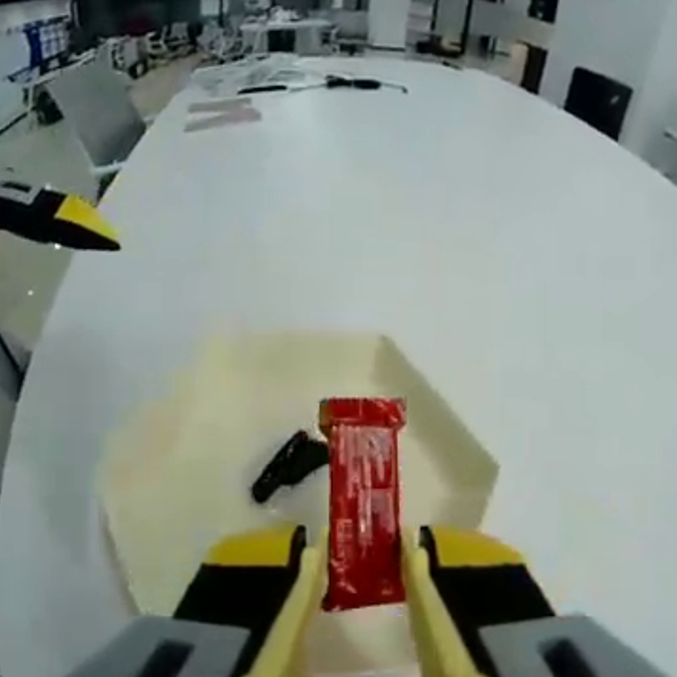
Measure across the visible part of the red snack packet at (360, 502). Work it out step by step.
Physical size ≈ 2.6 cm
Opposite edges: (329, 502), (400, 502)
Size in the image = 400 - 329 = 71 px
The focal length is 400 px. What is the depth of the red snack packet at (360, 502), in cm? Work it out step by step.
Depth = focal length × physical size / size in the image = 400 × 2.6 / 71 = 14.6 cm
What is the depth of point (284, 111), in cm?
67.9
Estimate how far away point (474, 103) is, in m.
0.85
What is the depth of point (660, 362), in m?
0.31
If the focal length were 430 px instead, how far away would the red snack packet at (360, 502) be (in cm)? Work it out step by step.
Depth = focal length × physical size / size in the image = 430 × 2.6 / 71 = 15.7 cm
